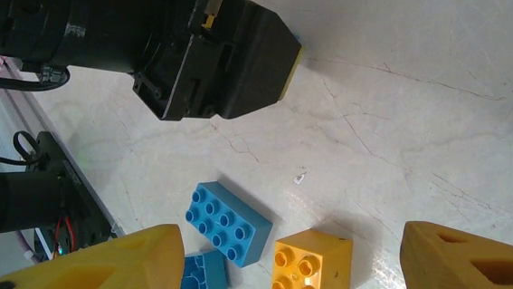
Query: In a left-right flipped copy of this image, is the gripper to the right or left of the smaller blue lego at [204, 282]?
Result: Left.
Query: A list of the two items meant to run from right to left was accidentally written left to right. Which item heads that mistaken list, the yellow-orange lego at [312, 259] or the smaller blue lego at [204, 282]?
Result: The smaller blue lego.
